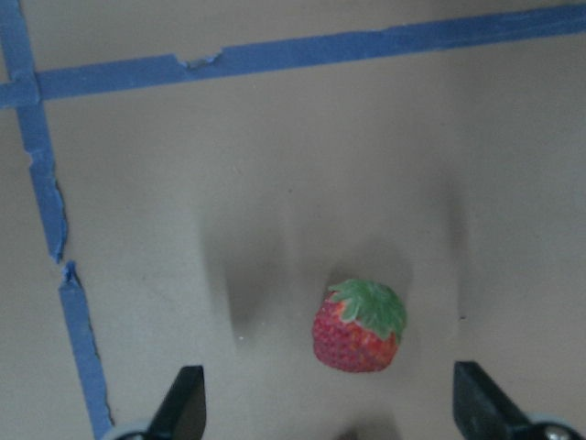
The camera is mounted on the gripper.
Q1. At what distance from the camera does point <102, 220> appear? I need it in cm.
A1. 16.0 cm

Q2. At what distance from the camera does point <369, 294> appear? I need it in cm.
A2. 14.7 cm

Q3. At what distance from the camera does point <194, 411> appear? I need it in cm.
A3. 13.3 cm

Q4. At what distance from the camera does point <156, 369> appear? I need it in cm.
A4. 17.3 cm

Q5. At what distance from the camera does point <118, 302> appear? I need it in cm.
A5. 16.7 cm

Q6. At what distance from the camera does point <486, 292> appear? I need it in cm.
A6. 17.1 cm

